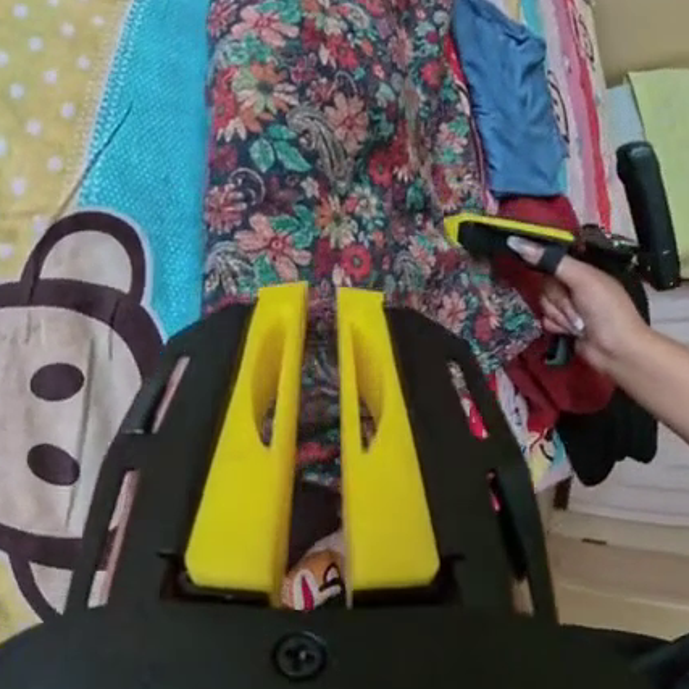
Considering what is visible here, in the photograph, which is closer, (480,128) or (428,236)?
(428,236)

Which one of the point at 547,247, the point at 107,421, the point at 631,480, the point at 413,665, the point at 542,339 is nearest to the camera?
the point at 413,665

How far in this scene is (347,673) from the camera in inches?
1.89

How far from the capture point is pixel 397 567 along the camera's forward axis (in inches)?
2.59

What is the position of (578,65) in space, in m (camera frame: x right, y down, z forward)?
(0.509, -0.580, 0.788)

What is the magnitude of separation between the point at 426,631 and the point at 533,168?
1.734 ft

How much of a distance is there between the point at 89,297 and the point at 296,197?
103mm

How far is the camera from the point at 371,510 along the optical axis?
0.238 ft

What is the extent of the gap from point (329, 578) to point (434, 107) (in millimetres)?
348

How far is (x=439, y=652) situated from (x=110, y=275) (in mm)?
188

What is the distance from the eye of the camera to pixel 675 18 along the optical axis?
1.083 metres

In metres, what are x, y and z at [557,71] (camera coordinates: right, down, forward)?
(0.396, -0.485, 0.689)

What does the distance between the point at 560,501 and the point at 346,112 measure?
2418mm

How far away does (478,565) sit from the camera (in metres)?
0.066

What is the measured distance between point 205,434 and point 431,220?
0.272 m

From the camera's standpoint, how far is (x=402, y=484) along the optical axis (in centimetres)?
7.7

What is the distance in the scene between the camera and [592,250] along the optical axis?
13.29 inches

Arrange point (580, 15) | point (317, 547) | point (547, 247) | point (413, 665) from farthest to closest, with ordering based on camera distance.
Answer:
point (580, 15), point (547, 247), point (317, 547), point (413, 665)

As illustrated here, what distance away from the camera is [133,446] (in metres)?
0.078

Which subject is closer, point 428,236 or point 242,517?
point 242,517

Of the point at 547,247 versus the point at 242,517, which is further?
the point at 547,247

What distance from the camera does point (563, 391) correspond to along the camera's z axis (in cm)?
46.5

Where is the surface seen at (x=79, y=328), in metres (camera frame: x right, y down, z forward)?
(-0.111, -0.005, 0.172)
